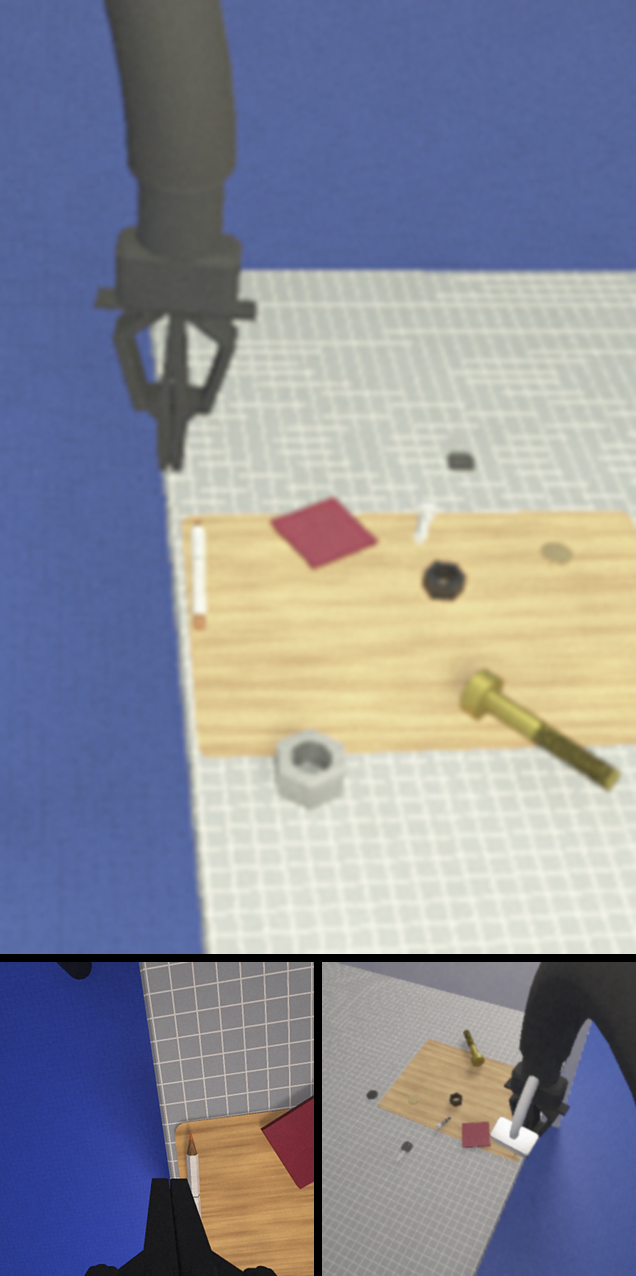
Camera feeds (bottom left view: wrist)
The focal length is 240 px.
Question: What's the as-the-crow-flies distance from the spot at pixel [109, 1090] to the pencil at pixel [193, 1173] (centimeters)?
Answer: Around 79.2 cm.

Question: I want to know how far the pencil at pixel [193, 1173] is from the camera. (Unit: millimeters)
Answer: Around 171 mm.

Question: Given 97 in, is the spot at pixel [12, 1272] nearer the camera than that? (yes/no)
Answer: Yes.

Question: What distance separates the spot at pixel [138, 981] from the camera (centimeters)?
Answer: Around 83.1 cm.

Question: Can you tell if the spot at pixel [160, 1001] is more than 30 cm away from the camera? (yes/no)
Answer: No.

